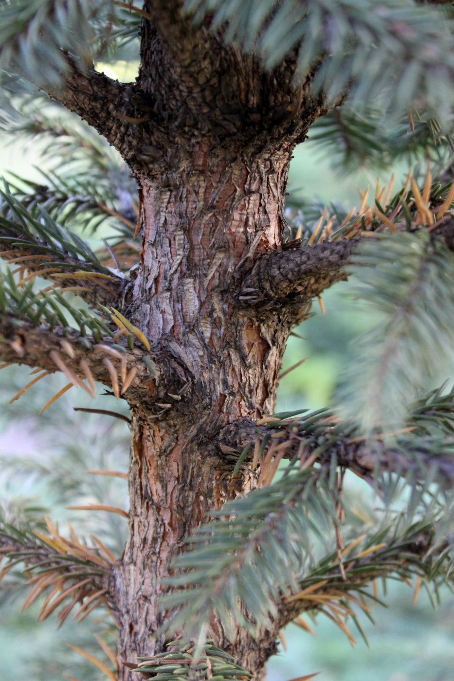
1. Say the depth of the tree branch at pixel (102, 103). I need it in mm.
Close to 258 millimeters.
2. 30 millimeters: is the tree branch at pixel (102, 103) wider than that? Reply YES or NO.
NO
3. Could you estimate how far the horizontal branch at pixel (294, 274) is from the camera in mm?
Looks like 256 millimeters.
